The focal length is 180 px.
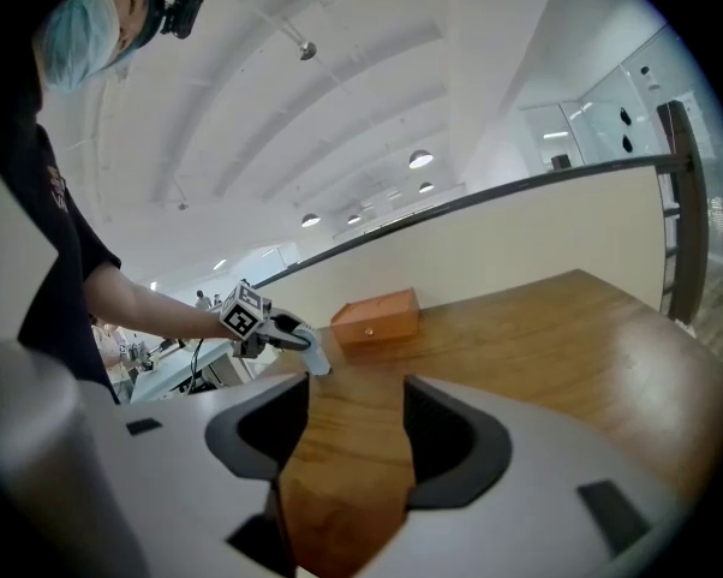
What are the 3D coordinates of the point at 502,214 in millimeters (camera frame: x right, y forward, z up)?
(381, 397, 197)

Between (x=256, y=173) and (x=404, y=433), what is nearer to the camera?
(x=404, y=433)

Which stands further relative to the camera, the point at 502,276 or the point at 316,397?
the point at 502,276

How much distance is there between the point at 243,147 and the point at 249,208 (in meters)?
1.931

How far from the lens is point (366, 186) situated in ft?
16.752

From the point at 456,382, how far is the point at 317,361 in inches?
11.83

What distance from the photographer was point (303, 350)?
1.263 feet

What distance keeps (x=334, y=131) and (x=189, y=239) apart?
398.0 cm

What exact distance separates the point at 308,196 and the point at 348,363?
5.738 m

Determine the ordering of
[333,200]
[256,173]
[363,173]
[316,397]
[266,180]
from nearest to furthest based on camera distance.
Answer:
[316,397] → [256,173] → [266,180] → [363,173] → [333,200]

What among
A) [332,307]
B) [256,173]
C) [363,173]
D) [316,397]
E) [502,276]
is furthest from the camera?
[363,173]

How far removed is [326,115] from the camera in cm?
251.9

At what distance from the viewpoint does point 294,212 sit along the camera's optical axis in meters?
5.224

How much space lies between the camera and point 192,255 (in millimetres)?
3147

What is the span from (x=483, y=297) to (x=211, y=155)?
14.171 feet

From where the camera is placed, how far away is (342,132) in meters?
3.080

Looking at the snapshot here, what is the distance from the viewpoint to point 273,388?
0.081m

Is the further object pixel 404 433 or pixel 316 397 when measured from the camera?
pixel 316 397

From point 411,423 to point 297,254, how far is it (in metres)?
5.913

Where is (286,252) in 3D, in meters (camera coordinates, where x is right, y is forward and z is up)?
(-2.488, 5.649, 1.194)

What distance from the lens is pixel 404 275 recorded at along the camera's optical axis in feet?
1.823

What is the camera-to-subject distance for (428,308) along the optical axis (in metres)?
0.557

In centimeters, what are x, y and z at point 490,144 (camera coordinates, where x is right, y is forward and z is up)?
(236.0, 233.6, 256.8)
